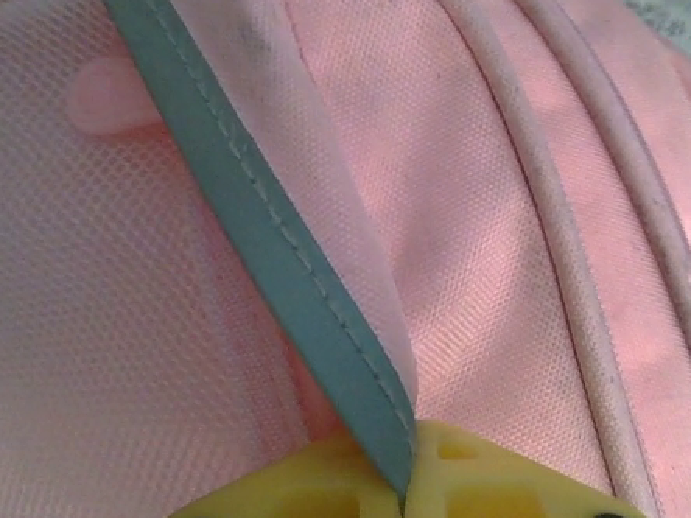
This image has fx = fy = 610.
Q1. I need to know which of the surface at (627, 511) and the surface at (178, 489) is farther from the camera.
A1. The surface at (178, 489).

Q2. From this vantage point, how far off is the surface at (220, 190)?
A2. 0.080 metres.

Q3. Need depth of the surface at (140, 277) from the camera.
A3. 0.095 metres.

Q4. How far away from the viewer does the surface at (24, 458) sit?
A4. 0.101 metres.

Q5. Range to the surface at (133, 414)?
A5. 0.098 metres.

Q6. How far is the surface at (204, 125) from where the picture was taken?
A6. 0.082 metres.

